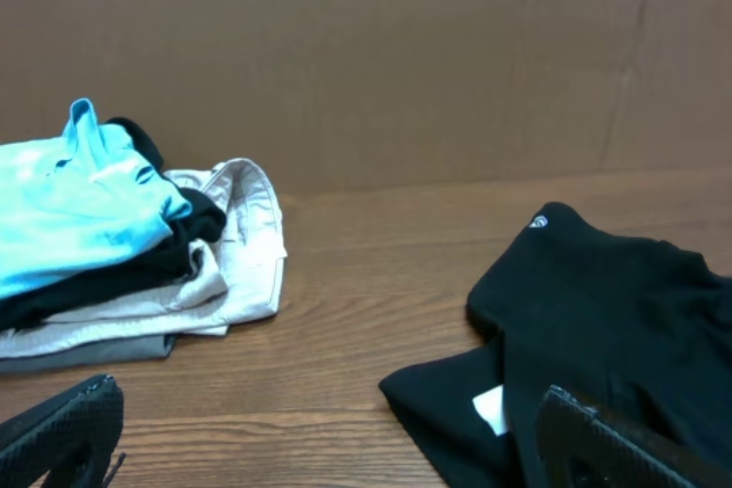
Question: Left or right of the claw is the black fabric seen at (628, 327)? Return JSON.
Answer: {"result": "right"}

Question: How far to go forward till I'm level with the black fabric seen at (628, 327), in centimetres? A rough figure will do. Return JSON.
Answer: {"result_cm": 21}

